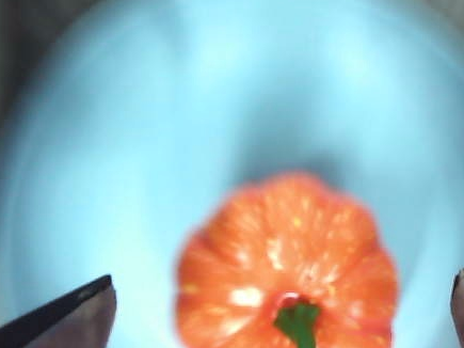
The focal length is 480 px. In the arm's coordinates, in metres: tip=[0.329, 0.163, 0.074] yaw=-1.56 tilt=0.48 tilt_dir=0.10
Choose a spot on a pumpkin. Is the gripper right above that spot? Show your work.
Pumpkin: pixel (285, 305)
Spot straight below the gripper: (286, 285)
Offset right in the image: about 0.000 m
Offset up in the image: about -0.006 m
Image right, in the arm's axes = (cos(yaw), sin(yaw)) = (cos(-1.56), sin(-1.56)) = (0.011, -1.000)
Image up, in the arm's axes = (-sin(yaw), cos(yaw)) = (1.000, 0.011)
Move = offset right * image right + offset up * image up = 0.000 * (0.011, -1.000) + (-0.006) * (1.000, 0.011) = (-0.006, 0.000) m
New position = tip + move = (0.329, 0.163) + (-0.006, 0.000) = (0.323, 0.163) m
Length of the move = sqrt((-0.006)^2 + 0.000^2) = 0.006 m
Lined up (within 0.02 m)? 0.006 < 0.02, so yes
